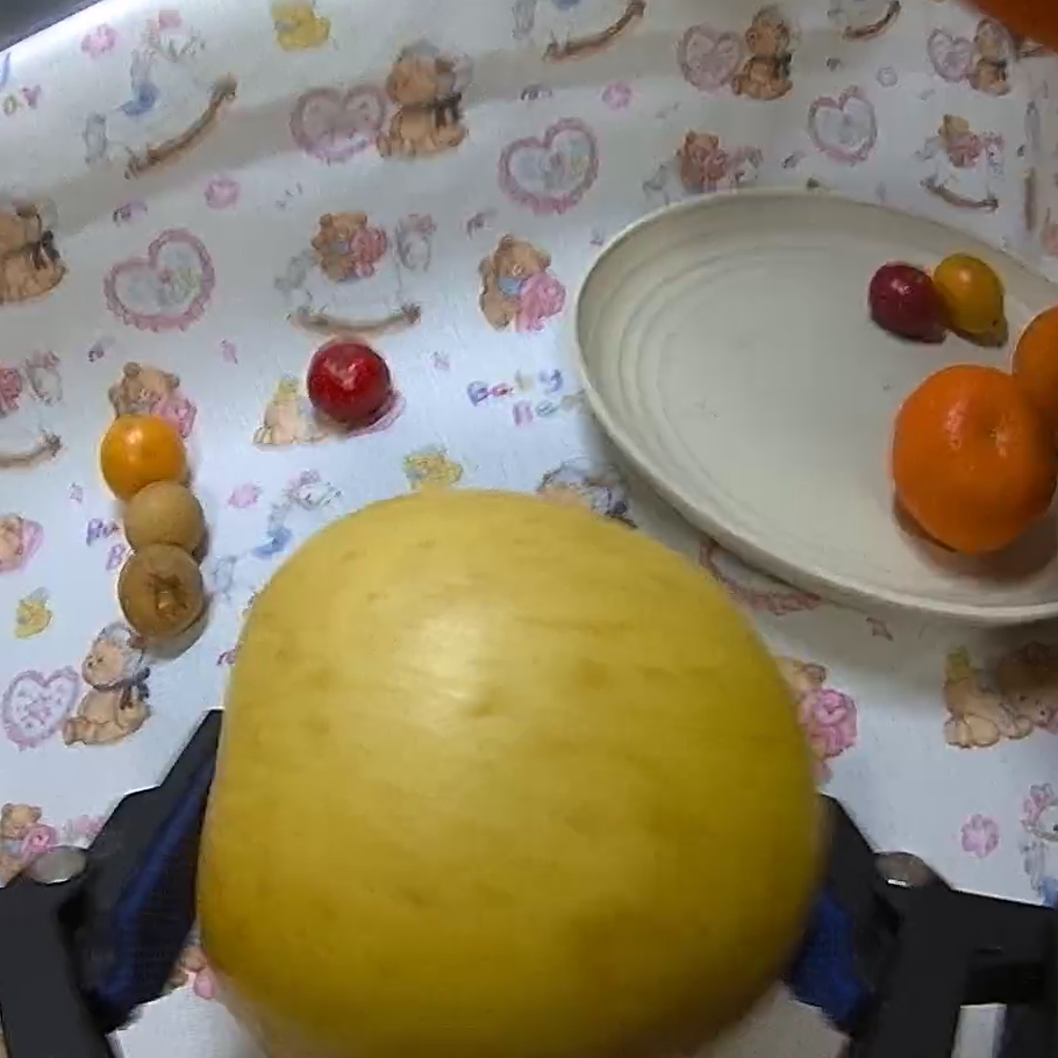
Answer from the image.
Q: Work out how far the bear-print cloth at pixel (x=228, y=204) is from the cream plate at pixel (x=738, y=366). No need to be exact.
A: 16 centimetres
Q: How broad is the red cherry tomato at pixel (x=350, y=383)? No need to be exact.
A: 3 centimetres
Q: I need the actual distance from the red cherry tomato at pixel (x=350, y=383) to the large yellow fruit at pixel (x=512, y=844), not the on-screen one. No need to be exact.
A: 17 centimetres
